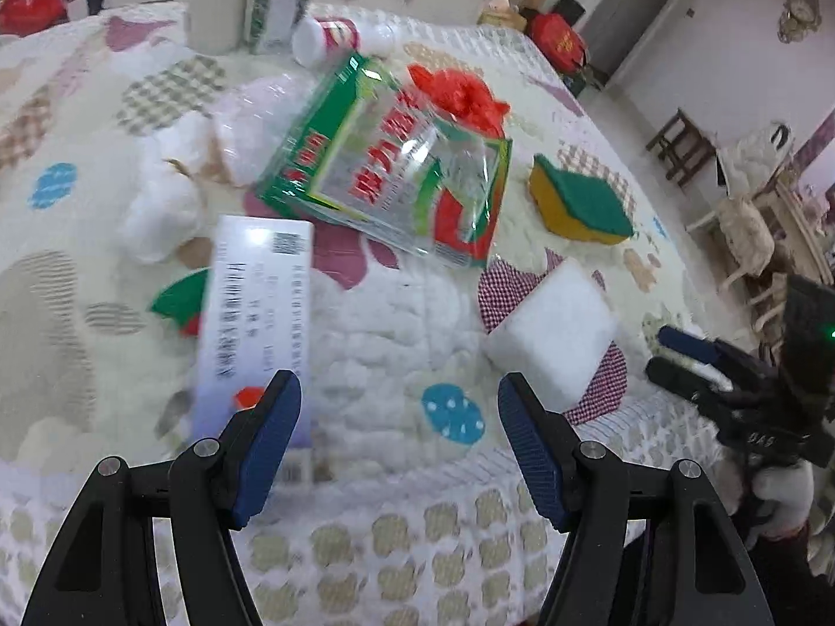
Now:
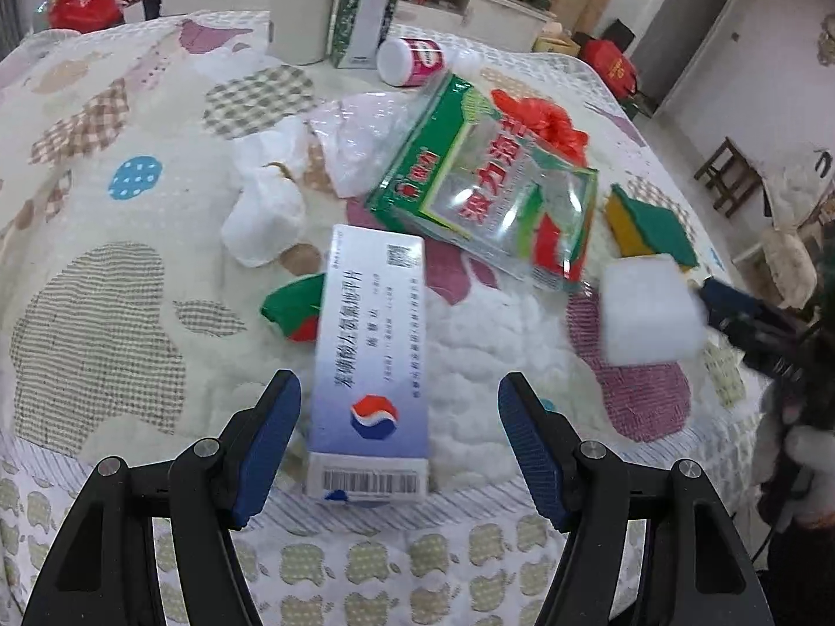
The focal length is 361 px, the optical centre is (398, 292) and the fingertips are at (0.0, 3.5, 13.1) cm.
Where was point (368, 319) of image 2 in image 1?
[250, 310]
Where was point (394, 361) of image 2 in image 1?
[275, 350]
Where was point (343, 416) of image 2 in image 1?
[223, 409]
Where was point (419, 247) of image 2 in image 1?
[307, 232]
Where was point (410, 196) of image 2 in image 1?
[298, 181]
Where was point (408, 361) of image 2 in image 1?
[289, 350]
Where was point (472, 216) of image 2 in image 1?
[364, 196]
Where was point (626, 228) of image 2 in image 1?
[551, 200]
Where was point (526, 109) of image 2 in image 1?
[441, 82]
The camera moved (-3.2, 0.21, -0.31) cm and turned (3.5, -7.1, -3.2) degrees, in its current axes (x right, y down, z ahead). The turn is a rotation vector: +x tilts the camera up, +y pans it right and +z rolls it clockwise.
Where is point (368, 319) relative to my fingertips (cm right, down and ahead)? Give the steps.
Same point in image 1: (250, 310)
Lens distortion: too large to triangulate
Estimated depth ~ 14.8 cm
Right of the camera = (x - centre x) * depth / focal length = (368 - 398) * 14.8 / 361 = -1.2 cm
Down from the camera = (y - centre y) * depth / focal length = (319 - 292) * 14.8 / 361 = 1.1 cm
From the fingertips = (right, down, depth) - fingertips = (-1.2, 1.1, 14.8) - (0.0, 3.5, 13.1) = (-1.2, -2.4, 1.7) cm
Between the fingers? no
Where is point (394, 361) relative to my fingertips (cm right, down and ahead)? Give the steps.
Same point in image 1: (275, 350)
Lens distortion: too large to triangulate
Estimated depth ~ 14.1 cm
Right of the camera = (x - centre x) * depth / focal length = (394 - 398) * 14.1 / 361 = -0.2 cm
Down from the camera = (y - centre y) * depth / focal length = (361 - 292) * 14.1 / 361 = 2.7 cm
From the fingertips = (right, down, depth) - fingertips = (-0.2, 2.7, 14.1) - (0.0, 3.5, 13.1) = (-0.2, -0.8, 1.0) cm
Between the fingers? maybe
